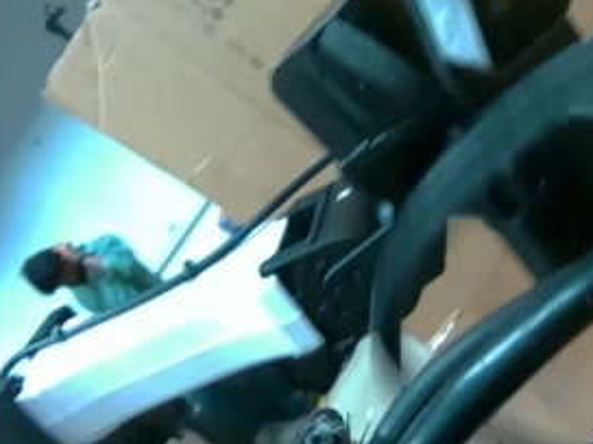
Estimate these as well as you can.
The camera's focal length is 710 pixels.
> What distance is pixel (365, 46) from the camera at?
about 276 mm
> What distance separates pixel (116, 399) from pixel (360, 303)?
about 163 mm
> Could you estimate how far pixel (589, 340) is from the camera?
about 737 mm
